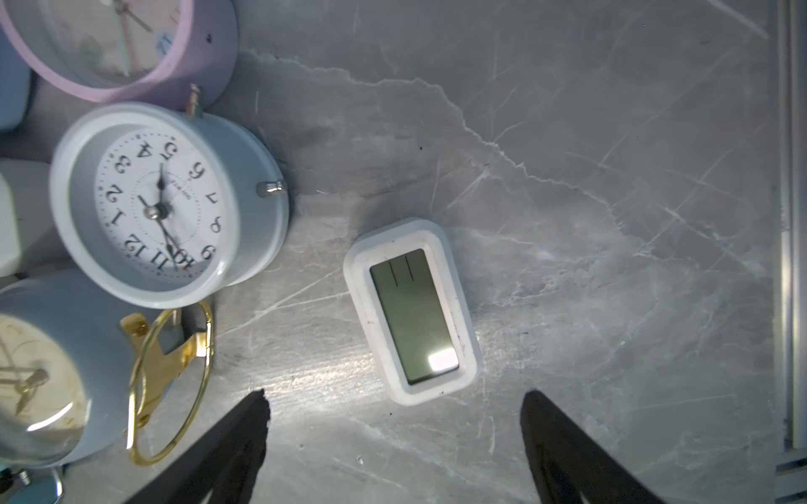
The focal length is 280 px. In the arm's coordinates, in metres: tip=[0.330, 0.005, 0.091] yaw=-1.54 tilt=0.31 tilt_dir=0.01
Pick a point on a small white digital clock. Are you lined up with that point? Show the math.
Small white digital clock: at (412, 312)
Going straight down, the gripper lands at: (396, 335)
Error right in the image ≈ 0.007 m
Error up in the image ≈ 0.012 m
Image right, in the arm's axes = (cos(yaw), sin(yaw)) = (cos(-1.54), sin(-1.54)) = (0.031, -1.000)
Image up, in the arm's axes = (-sin(yaw), cos(yaw)) = (1.000, 0.031)
Move = error right × image right + error up × image up = 0.007 × (0.031, -1.000) + 0.012 × (1.000, 0.031) = (0.012, -0.007) m
Goal = tip + move = (0.330, 0.005) + (0.012, -0.007) = (0.342, -0.002) m
Length of the move = √(0.012² + (-0.007)²) = 0.014 m
Lined up (within 0.02 m)? 0.014 < 0.02, so yes
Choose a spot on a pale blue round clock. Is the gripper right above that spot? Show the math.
Pale blue round clock: at (170, 205)
Going straight down, the gripper lands at: (396, 335)
Error right in the image ≈ -0.102 m
Error up in the image ≈ 0.062 m
Image right, in the arm's axes = (cos(yaw), sin(yaw)) = (cos(-1.54), sin(-1.54)) = (0.031, -1.000)
Image up, in the arm's axes = (-sin(yaw), cos(yaw)) = (1.000, 0.031)
Move = error right × image right + error up × image up = -0.102 × (0.031, -1.000) + 0.062 × (1.000, 0.031) = (0.059, 0.104) m
Goal = tip + move = (0.330, 0.005) + (0.059, 0.104) = (0.389, 0.109) m
Length of the move = √(0.059² + 0.104²) = 0.120 m
Lined up (within 0.02 m)? 0.120 ≥ 0.02, so no
